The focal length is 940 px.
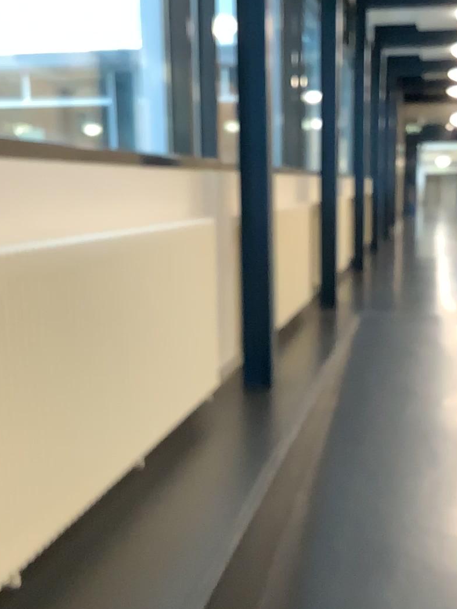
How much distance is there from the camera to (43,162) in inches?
107

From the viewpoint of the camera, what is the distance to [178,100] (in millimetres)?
4479

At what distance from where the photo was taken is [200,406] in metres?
4.24

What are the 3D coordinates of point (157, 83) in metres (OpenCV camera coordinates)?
(-0.32, -0.99, 4.35)

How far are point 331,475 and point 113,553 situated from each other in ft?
5.58

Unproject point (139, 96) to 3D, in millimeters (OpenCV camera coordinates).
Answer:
(-391, -916, 4273)

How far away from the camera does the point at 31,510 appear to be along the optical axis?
2270 mm

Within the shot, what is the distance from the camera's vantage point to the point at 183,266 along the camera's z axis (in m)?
3.79

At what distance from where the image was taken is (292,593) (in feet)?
10.1

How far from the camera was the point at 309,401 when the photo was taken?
443cm

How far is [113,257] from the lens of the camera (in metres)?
2.90

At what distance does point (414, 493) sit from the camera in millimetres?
3823

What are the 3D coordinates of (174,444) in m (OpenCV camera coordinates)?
(-0.21, 0.54, 3.58)
